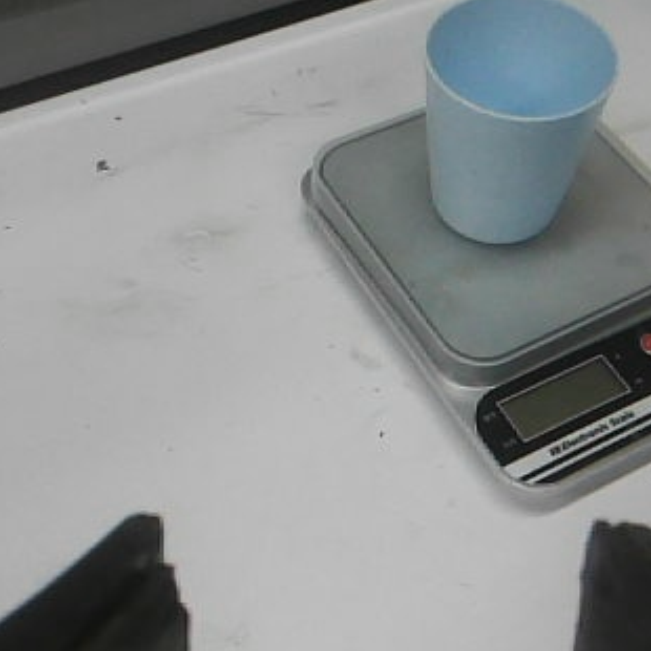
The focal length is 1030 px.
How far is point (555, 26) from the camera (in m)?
0.42
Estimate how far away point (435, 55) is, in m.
0.41
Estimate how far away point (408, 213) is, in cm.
45.8
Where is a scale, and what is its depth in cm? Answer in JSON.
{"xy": [586, 347], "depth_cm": 43.7}
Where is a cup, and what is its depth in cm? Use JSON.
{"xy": [521, 66], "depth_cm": 43.6}
